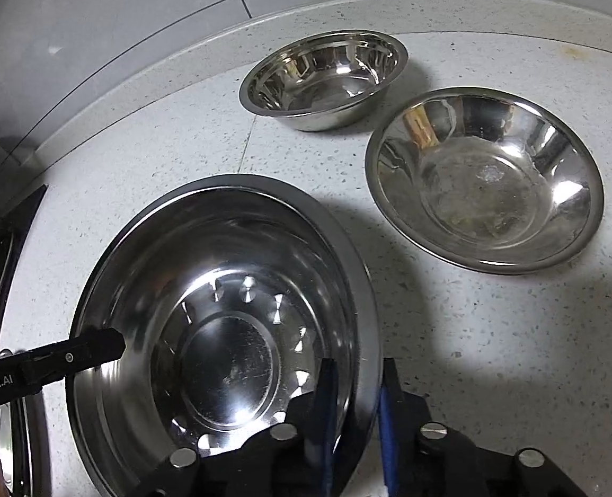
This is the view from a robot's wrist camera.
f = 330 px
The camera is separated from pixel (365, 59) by 23.1 cm.
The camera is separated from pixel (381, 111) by 22.4 cm.
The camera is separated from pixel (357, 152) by 20.9 cm.
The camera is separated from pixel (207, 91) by 33.5 cm.
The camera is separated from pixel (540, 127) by 14.4 cm.
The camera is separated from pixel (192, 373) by 16.5 cm.
